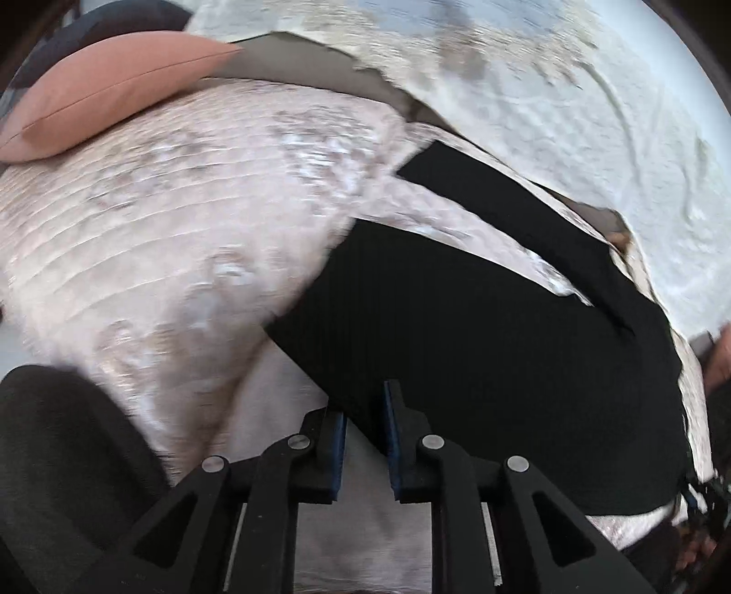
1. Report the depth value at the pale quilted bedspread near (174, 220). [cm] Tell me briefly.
Roughly 14.6 centimetres.
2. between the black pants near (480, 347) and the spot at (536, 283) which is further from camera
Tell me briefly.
It's the spot at (536, 283).
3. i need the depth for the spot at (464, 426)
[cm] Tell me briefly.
Close to 12.7 centimetres.
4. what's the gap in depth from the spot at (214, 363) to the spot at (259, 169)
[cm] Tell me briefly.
Estimated 7.6 centimetres.
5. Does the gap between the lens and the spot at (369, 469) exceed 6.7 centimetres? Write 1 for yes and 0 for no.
1
